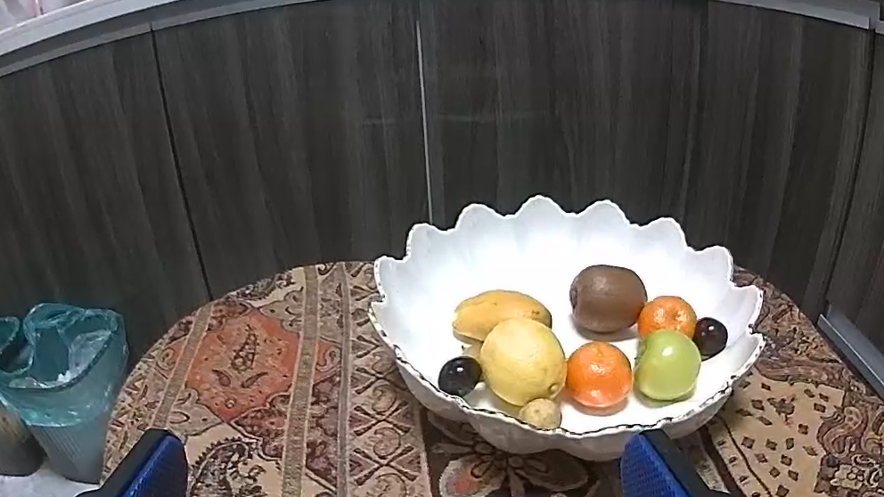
Should a gripper that must stay clear of the green apple avoid moving left from the lemon, as seen by the camera?

No

To push the kiwi off the nearer of the photo's left and right edges, which side of it do I poke, right or left?

Left

If this photo were mirrored horizontally, which would appear on the left, the lemon or the green apple?

The green apple

Would the kiwi have to move rightward in the picture to reach its centre?

No

